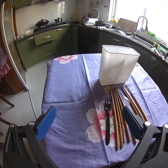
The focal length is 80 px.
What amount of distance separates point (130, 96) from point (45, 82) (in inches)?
15.24

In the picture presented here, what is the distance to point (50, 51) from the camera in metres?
1.607

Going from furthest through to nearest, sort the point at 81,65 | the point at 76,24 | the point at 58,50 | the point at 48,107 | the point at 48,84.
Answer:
the point at 58,50 > the point at 76,24 > the point at 81,65 > the point at 48,84 > the point at 48,107

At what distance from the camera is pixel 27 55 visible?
1.267 m

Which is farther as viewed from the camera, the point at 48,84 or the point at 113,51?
the point at 48,84

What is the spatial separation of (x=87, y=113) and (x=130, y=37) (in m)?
1.173

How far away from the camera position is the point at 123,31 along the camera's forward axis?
1.033 m

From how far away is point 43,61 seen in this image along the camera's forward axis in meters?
1.651

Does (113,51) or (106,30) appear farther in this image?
(106,30)

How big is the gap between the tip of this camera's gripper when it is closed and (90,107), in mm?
143

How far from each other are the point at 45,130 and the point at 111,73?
0.878 ft

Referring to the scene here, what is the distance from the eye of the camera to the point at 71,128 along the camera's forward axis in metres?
0.214

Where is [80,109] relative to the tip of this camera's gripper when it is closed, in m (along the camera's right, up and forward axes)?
(-0.020, -0.049, 0.132)

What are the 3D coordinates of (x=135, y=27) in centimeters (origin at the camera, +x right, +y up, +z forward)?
(84.3, 97.5, 87.5)

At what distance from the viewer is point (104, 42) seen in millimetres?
1046

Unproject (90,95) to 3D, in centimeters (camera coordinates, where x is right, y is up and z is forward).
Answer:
(2.2, -4.4, 29.5)

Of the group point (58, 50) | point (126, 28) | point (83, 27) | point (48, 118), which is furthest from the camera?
point (58, 50)

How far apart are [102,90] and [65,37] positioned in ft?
5.742

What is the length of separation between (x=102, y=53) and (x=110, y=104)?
0.181 m

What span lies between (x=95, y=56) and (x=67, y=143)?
491mm

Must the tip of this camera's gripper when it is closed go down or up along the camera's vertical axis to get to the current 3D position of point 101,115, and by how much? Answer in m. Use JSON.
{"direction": "down", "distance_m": 0.069}

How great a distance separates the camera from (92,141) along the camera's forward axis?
188 mm

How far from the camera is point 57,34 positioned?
52.29 inches

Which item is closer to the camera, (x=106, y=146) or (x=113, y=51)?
(x=106, y=146)

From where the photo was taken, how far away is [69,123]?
227 mm

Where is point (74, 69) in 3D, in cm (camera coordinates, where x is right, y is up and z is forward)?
(-5.0, 7.4, 40.2)

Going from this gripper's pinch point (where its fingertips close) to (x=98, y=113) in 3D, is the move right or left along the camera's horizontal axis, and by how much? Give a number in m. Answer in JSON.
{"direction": "right", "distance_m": 0.040}
